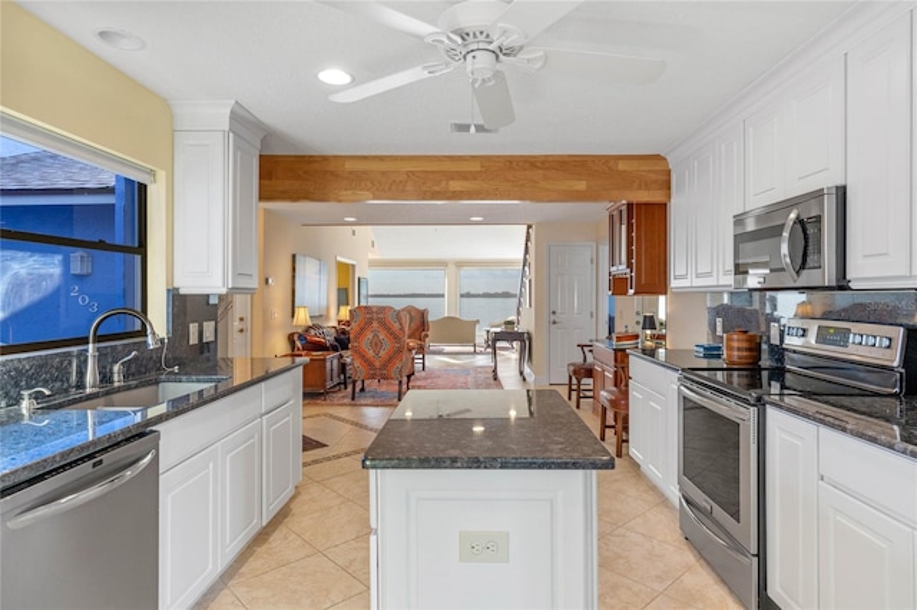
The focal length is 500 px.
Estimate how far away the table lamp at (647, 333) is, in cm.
459.0
